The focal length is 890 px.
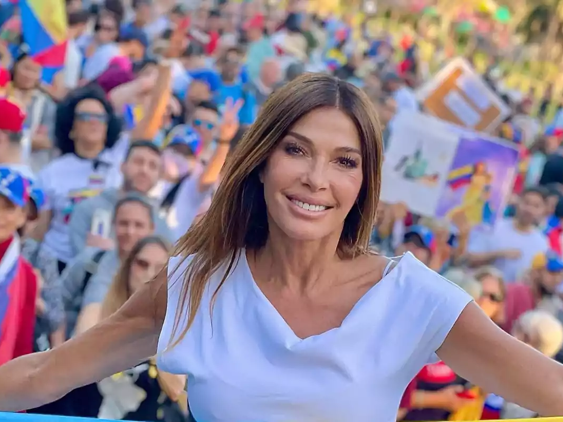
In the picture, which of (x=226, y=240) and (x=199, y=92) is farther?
(x=199, y=92)

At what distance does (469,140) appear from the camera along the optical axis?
5623 mm

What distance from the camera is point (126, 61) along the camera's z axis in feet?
23.0

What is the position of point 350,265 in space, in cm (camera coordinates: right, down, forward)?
(16, 12, 202)

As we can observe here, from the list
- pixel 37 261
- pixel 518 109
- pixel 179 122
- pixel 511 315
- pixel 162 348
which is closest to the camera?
pixel 162 348

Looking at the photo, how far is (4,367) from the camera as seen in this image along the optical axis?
6.73ft

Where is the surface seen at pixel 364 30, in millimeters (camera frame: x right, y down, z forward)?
(1488, -3225, 15893)

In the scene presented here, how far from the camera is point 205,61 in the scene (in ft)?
27.0

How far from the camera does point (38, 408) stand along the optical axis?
3.71m

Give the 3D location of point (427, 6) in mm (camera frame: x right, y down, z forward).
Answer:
(3258, -4575, 19906)

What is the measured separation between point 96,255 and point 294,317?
258cm

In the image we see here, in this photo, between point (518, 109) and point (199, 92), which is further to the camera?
point (518, 109)

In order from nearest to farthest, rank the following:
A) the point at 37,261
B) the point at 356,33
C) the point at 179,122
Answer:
the point at 37,261
the point at 179,122
the point at 356,33

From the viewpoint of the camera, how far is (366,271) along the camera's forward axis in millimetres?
1989

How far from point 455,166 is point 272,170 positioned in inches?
155

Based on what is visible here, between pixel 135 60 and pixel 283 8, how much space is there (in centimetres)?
533

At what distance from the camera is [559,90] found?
539 inches

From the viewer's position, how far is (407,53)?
12927 millimetres

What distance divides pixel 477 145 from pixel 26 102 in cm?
290

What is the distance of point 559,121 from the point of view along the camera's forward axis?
38.2 ft

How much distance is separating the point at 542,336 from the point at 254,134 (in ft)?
9.91

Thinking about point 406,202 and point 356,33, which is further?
point 356,33

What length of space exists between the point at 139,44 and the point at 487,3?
16194 mm
